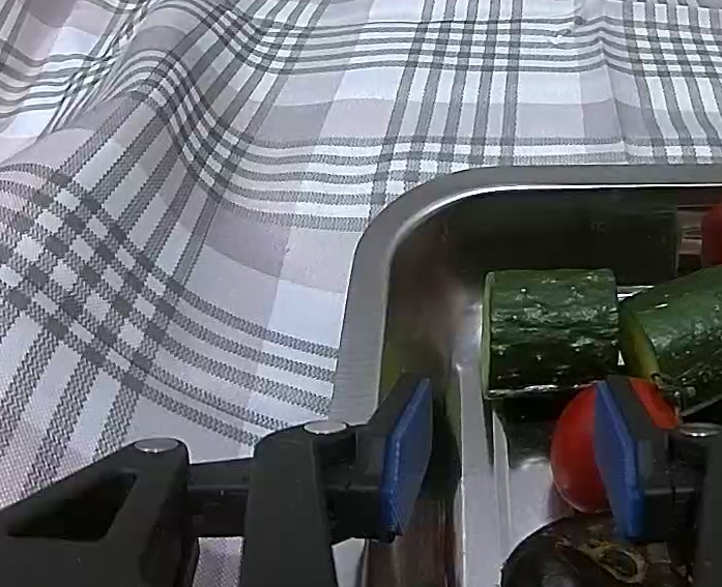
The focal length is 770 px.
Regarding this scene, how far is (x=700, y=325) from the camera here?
18.5cm

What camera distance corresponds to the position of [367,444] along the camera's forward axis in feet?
0.379

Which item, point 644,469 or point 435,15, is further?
point 435,15

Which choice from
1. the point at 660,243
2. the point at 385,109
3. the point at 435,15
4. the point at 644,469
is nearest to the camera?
the point at 644,469

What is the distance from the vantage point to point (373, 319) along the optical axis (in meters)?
0.204

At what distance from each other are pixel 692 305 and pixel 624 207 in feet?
0.172

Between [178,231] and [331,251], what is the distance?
0.160ft

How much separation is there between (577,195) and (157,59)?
0.508ft

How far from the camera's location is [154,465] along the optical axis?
3.81 inches

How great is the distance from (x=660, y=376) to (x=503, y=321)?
1.67 inches

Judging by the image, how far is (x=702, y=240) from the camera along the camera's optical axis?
0.231 m

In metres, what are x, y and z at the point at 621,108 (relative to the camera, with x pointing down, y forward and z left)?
(-0.072, 0.281, -0.100)

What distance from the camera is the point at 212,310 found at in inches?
8.41

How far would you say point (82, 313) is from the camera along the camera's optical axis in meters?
0.175

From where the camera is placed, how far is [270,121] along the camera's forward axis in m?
0.299

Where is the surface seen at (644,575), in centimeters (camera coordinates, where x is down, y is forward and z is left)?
(6.0, 14.6, -5.6)

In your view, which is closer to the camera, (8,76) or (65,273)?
(65,273)

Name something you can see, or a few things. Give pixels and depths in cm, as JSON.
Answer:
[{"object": "steel tray", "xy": [397, 240], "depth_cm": 22.6}]
